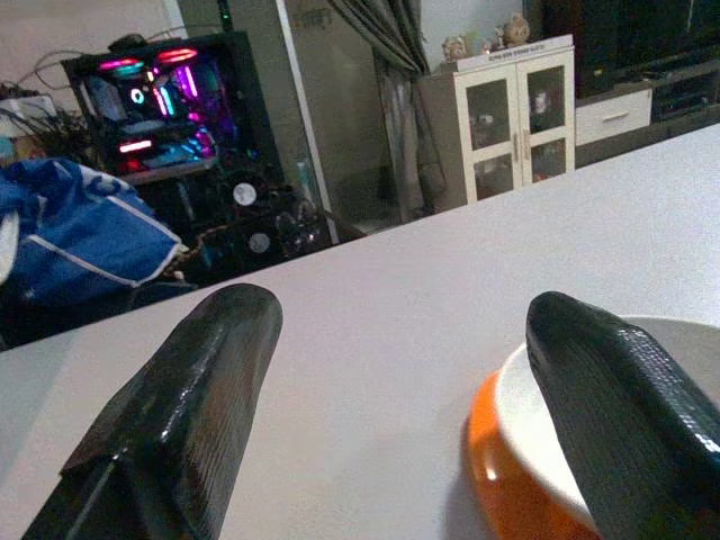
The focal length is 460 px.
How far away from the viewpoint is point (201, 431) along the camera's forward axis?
0.207ft

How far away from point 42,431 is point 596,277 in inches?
20.84

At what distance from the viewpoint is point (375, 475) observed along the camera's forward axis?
11.06 inches

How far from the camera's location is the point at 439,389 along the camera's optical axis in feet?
1.12

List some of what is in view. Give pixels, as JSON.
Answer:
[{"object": "gaming computer", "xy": [159, 102]}, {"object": "white glass-door cabinet", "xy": [519, 118]}]

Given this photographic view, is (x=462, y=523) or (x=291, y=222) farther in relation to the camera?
(x=291, y=222)

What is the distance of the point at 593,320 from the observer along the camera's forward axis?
0.08 meters

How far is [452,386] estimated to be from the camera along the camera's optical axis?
34.1 centimetres

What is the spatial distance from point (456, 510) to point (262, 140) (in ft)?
3.43

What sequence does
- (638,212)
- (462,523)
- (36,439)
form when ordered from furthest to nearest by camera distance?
1. (638,212)
2. (36,439)
3. (462,523)

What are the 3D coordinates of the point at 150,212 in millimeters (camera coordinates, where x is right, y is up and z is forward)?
(-372, 95, 784)

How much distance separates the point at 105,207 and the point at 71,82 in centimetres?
46.3

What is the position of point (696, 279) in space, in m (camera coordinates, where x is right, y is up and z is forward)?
(0.293, -0.011, 0.407)

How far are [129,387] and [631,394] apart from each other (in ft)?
0.23

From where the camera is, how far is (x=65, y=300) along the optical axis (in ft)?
2.28

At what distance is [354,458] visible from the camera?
29.6 cm

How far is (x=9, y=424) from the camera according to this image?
1.377ft
